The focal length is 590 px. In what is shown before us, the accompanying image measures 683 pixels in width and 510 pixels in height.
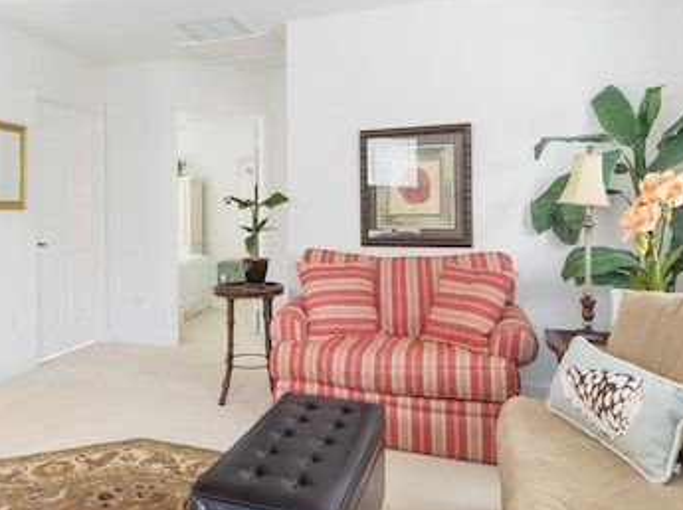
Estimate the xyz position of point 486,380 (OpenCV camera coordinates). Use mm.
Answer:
(647, 581, 3029)

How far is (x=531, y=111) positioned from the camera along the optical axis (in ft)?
12.7

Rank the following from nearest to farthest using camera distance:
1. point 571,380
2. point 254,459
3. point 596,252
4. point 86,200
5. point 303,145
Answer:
1. point 254,459
2. point 571,380
3. point 596,252
4. point 303,145
5. point 86,200

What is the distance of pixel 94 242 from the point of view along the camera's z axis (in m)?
5.06

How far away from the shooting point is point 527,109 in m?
3.89

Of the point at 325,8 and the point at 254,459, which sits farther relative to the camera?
the point at 325,8

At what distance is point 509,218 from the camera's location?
3.95m

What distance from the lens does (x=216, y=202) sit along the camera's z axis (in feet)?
27.4

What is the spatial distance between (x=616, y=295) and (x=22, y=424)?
3.15 meters

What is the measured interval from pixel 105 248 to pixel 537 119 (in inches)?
144

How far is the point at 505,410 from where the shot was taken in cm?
250

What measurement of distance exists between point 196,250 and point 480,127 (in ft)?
17.6

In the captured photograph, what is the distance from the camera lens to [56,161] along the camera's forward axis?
4.58 meters

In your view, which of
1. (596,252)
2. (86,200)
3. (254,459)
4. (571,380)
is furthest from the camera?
(86,200)

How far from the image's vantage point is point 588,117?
382cm

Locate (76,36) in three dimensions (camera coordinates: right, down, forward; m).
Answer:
(-2.02, -1.67, 4.14)

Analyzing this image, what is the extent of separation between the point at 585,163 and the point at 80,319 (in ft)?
13.2

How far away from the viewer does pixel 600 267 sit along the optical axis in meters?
3.33

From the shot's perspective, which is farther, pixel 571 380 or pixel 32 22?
pixel 32 22

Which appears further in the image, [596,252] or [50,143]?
[50,143]

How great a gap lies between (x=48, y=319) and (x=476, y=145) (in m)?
3.49

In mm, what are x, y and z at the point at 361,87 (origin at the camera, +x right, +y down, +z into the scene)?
(111, -1157, 4086)

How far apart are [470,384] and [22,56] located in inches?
147
